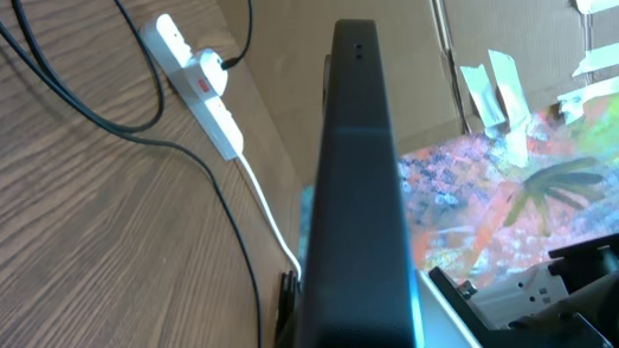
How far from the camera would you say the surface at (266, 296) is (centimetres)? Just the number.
55.2

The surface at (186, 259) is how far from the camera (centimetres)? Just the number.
39.0

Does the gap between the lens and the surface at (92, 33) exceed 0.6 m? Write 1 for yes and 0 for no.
0

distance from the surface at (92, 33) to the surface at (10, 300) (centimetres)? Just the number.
25.8

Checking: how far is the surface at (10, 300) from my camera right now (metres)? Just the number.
0.215

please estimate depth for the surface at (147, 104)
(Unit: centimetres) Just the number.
41.9

